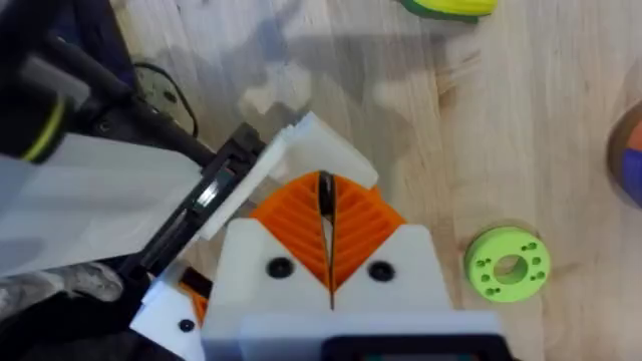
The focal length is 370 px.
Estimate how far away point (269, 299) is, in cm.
12.0
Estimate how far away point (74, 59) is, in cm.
18.0
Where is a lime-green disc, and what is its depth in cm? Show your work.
Position in the image: (512, 286)
Opposite edges: (464, 264), (550, 264)
Apparent size = 550 - 464 = 86 px
True size: about 9.1 cm
Distance = focal length * true size / apparent size = 370 * 9.1 / 86 = 39.2 cm
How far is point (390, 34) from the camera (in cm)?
34.9
